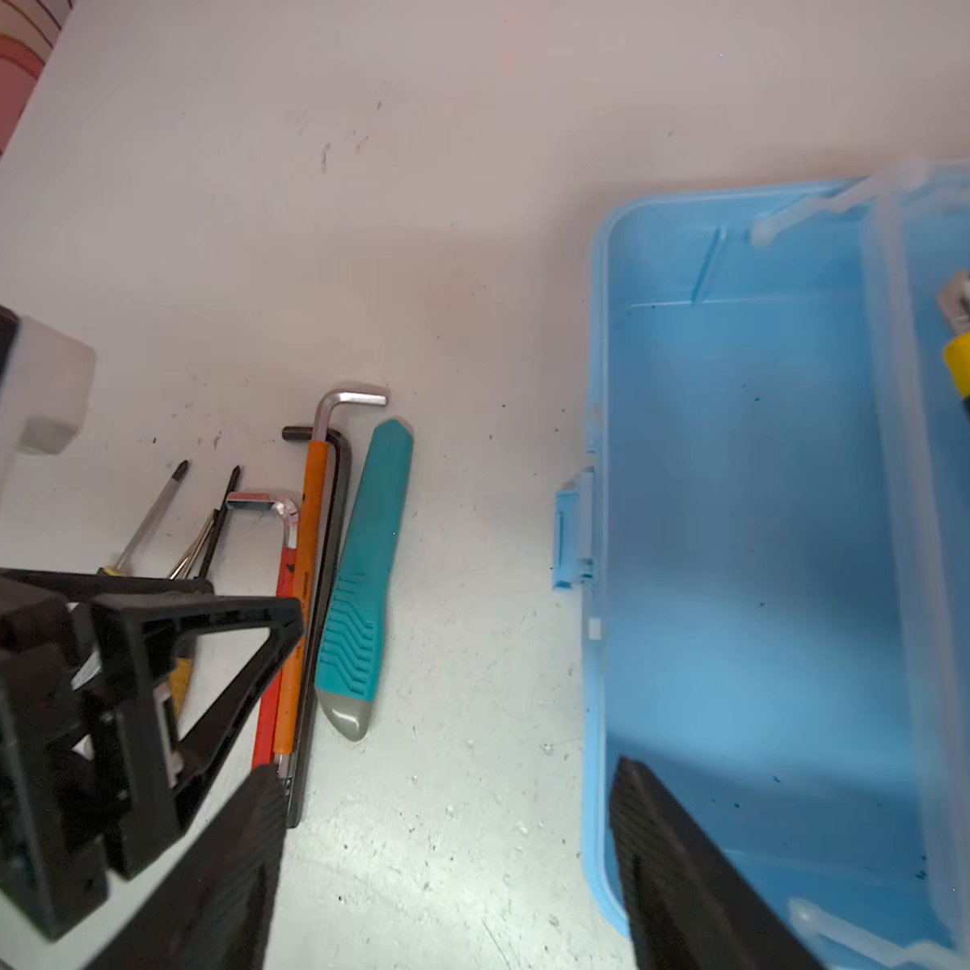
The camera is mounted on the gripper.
> how far forward along the gripper's axis is the teal utility knife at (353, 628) relative to the finger tips
In inches, please. Round it.
6
> Please report the distance between the fingertips and the tool kit box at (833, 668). In inches, please. Round it.
9
> which way to nudge the arm for the teal utility knife, left or right
left
